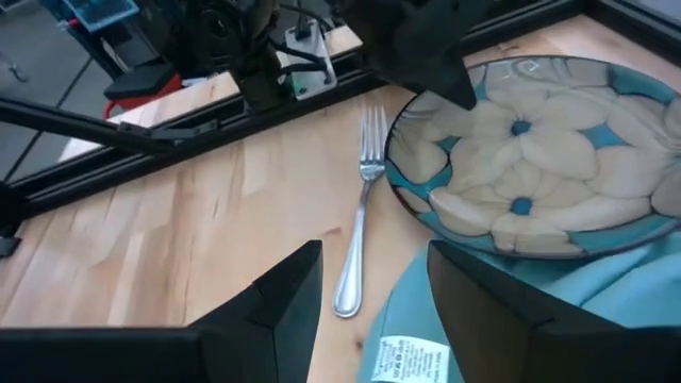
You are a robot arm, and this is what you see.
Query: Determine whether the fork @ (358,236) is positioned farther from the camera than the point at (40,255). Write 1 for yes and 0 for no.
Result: 0
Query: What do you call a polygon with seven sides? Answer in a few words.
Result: A heptagon
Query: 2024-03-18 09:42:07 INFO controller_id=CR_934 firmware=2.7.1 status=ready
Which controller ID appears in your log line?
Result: The controller ID in the log line is CR_934.
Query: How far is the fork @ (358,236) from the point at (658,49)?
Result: about 31.7cm
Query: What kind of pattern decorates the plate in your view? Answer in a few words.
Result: Large cream flowers
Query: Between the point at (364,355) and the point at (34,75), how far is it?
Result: about 414.5cm
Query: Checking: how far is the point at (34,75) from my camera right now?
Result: about 305.8cm
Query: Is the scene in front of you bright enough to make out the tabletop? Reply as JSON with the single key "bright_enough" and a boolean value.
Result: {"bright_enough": true}
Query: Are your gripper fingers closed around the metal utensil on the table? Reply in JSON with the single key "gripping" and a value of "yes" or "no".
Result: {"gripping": "no"}
